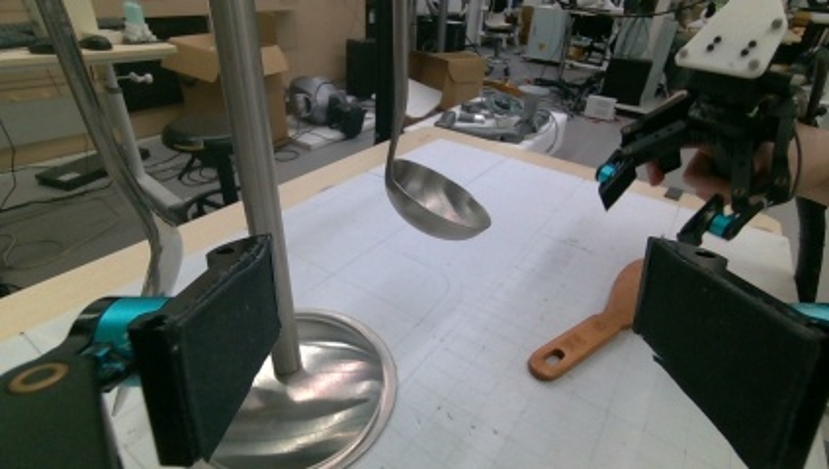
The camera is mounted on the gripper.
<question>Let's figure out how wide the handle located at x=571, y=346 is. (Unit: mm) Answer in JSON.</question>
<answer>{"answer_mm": 24}</answer>
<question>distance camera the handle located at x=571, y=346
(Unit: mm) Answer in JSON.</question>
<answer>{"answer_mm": 325}</answer>
